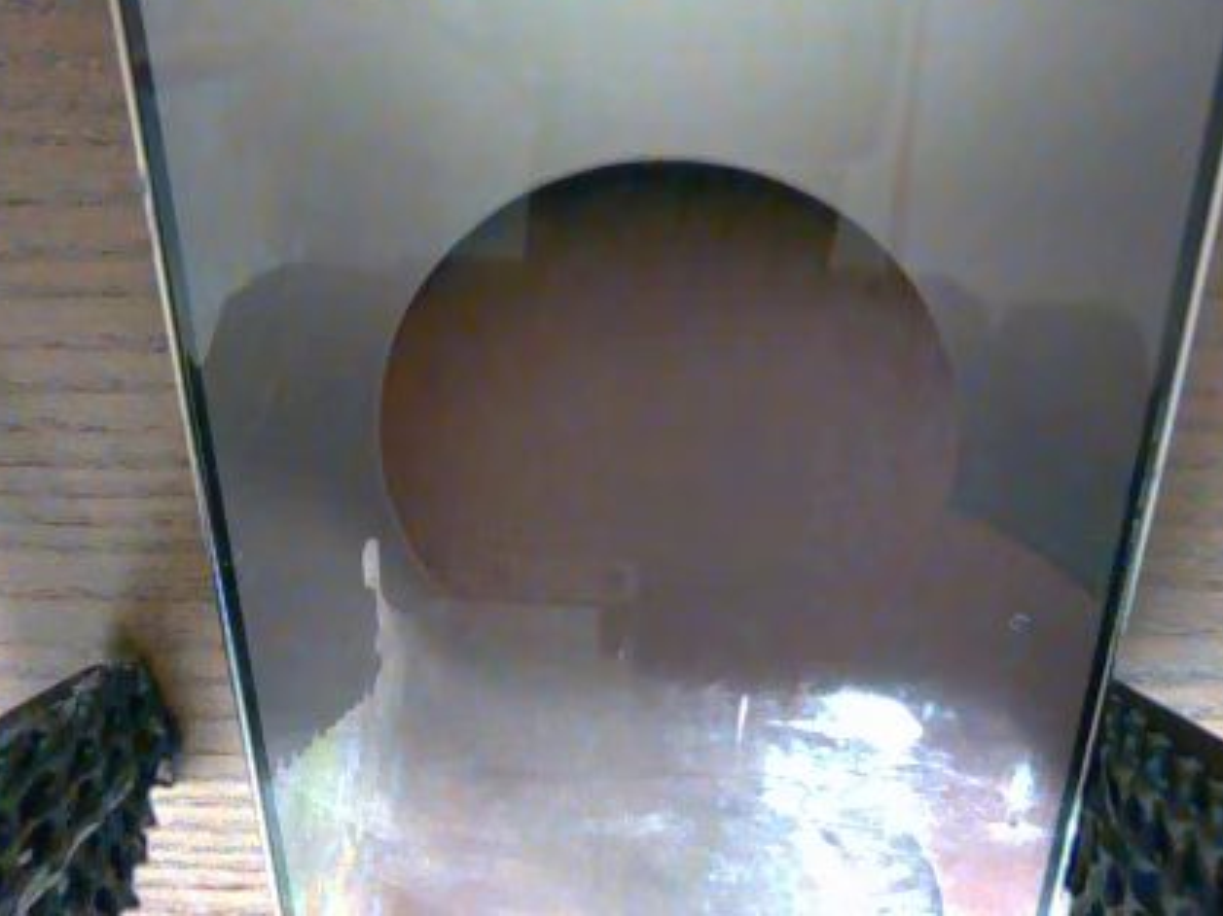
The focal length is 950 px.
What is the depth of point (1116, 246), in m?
0.075
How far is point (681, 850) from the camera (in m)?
0.096
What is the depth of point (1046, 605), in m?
0.085
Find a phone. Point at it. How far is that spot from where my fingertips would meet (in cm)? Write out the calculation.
Where the fingertips would meet: at (613, 727), depth ≈ 9.5 cm
Phone: at (684, 173), depth ≈ 7.3 cm
Ahead = object depth − fingertip depth = 7.3 − 9.5 = -2.2 cm
Right of the fingertips ≈ 0.6 cm
Down from the fingertips ≈ -5.0 cm
Total distance = √(ahead² + right² + down²) = √((-2.2)² + 0.6² + (-5.0)²) = 5.5 cm
